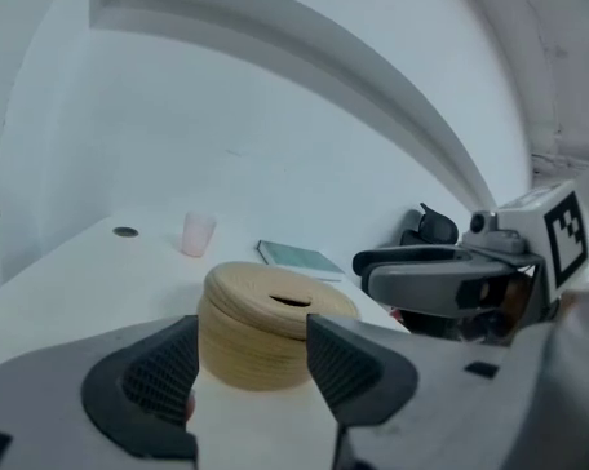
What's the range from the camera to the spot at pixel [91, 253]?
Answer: 9.8 in
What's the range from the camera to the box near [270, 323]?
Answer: 7.1 in
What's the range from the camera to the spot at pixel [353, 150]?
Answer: 27.1 in
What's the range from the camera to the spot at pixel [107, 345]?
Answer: 2.1 in
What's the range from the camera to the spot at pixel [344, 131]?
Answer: 25.4 in
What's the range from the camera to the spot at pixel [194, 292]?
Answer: 12.5 in
